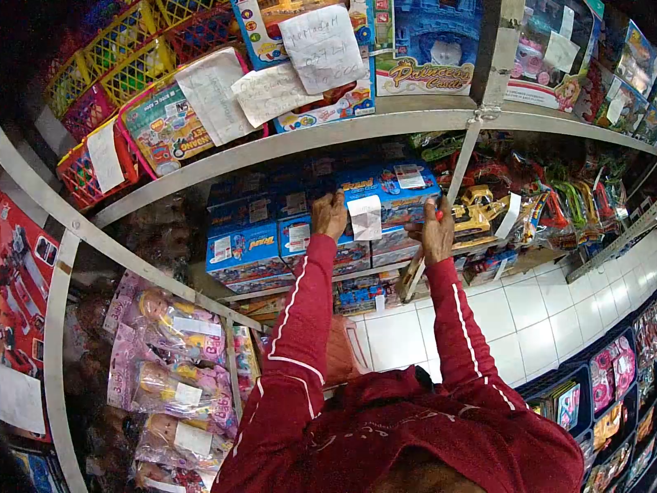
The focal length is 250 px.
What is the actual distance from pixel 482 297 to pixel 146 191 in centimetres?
153.5

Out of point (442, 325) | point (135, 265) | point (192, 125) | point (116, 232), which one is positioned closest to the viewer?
point (192, 125)

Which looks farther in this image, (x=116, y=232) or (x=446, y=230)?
(x=116, y=232)

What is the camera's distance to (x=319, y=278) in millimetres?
402

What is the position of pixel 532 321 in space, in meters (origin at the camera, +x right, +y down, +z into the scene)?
(1.296, 0.473, 1.172)

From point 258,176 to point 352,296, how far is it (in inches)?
26.11

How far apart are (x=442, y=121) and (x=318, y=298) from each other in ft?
1.07

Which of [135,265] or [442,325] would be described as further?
[135,265]

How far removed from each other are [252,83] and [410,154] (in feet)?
1.89

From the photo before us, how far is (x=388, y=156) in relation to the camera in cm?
68.9

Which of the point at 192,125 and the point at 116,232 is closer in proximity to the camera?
the point at 192,125

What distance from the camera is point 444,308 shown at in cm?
36.0

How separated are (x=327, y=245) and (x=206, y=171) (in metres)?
0.22

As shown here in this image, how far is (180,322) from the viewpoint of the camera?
2.067 ft

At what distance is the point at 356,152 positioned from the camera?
2.293ft

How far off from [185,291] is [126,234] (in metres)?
0.57

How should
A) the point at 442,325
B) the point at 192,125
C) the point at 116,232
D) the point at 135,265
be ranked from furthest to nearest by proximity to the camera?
1. the point at 116,232
2. the point at 135,265
3. the point at 442,325
4. the point at 192,125

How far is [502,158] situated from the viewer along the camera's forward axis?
66.1cm

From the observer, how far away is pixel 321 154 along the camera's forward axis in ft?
2.35

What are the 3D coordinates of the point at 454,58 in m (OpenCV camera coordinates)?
(0.210, -0.331, 0.306)

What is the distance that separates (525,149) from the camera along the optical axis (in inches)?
25.57

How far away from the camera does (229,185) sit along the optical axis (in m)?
0.73

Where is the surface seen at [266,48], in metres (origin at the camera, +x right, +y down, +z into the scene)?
(-0.071, -0.215, 0.206)
